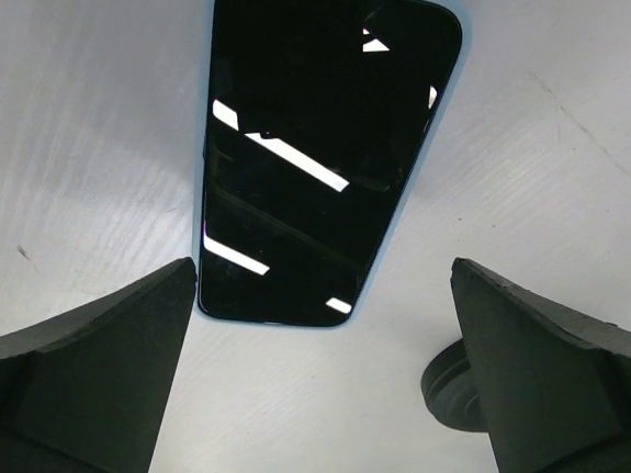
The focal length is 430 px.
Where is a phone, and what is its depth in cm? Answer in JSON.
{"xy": [336, 58], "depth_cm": 12.9}
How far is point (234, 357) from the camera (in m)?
0.24
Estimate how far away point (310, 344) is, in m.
0.23
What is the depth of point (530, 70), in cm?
14.0
